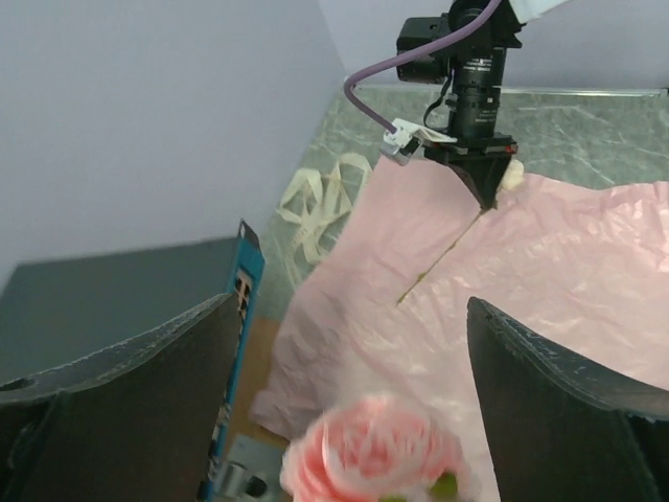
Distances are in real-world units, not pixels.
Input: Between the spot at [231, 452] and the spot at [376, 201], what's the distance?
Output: around 0.456 m
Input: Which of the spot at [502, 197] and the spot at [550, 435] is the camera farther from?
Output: the spot at [502, 197]
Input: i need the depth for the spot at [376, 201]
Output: around 0.794 m
